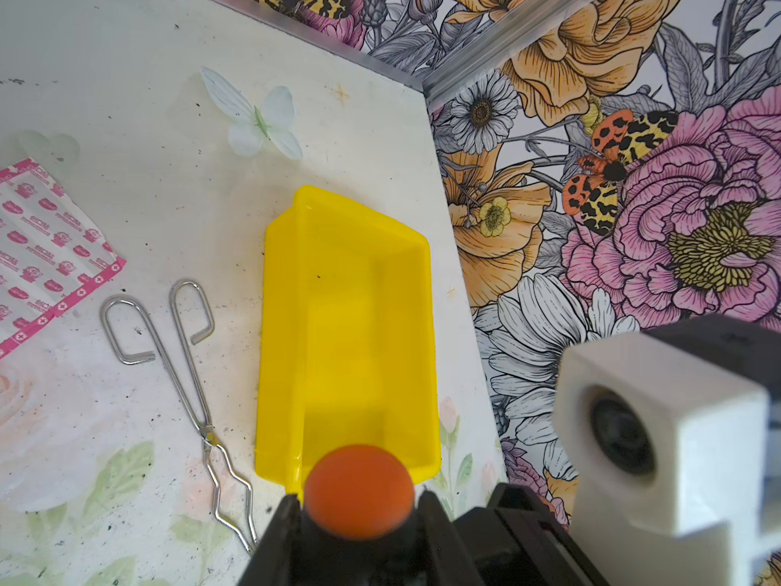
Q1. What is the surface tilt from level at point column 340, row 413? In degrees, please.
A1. 0°

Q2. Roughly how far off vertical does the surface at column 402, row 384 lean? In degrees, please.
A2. 1°

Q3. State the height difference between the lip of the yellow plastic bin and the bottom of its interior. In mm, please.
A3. 71mm

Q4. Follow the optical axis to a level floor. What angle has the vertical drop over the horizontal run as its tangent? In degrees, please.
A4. 41°

